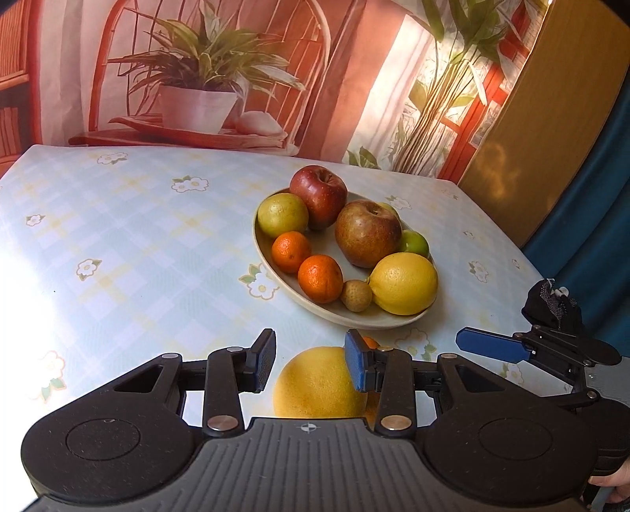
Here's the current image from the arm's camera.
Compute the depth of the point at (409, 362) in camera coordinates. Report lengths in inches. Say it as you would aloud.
Four inches.
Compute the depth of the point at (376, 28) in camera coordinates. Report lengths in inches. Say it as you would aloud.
Sixteen inches.
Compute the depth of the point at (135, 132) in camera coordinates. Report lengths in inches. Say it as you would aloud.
Seventeen inches.
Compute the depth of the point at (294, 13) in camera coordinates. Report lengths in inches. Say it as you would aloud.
Fourteen inches.
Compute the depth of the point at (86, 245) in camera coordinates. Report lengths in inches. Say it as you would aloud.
Eight inches.
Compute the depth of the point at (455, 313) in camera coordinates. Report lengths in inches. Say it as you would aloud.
Twelve inches.
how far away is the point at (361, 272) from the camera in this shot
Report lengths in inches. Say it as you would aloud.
Eleven inches.
